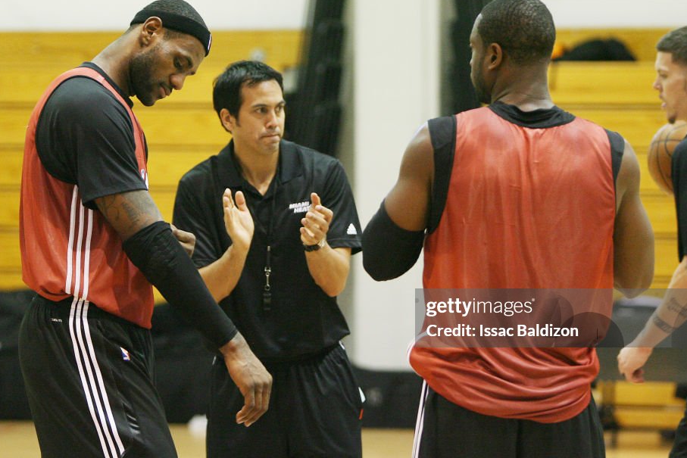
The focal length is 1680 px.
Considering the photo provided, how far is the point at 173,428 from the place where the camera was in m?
13.1

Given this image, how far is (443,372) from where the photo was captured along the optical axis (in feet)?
13.9

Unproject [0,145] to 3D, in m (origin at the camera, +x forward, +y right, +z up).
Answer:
(14.57, -2.98, 0.72)

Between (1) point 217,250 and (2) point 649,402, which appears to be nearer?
(1) point 217,250

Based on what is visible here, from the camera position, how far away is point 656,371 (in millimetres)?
10964

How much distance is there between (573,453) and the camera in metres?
4.14

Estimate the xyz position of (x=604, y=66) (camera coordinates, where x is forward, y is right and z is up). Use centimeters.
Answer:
(1323, 206, 128)

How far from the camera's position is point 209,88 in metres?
14.0

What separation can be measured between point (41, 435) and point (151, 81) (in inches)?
42.9

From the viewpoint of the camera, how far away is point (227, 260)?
576 cm

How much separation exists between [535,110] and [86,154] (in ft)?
3.86

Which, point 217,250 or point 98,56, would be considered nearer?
point 98,56

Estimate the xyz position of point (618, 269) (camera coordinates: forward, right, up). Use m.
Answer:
(4.41, 0.72, -0.11)

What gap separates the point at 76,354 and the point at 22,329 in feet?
0.81

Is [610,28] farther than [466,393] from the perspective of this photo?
Yes

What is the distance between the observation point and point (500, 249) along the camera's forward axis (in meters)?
4.13

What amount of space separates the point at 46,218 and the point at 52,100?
0.33 metres

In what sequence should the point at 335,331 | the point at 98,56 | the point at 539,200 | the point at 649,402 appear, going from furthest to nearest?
1. the point at 649,402
2. the point at 335,331
3. the point at 98,56
4. the point at 539,200

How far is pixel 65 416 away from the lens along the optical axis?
4.57 m

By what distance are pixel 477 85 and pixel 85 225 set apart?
114cm

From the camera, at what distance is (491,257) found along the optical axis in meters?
4.15

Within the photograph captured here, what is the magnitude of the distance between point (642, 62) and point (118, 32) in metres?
4.57

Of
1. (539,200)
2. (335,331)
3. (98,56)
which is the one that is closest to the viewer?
(539,200)
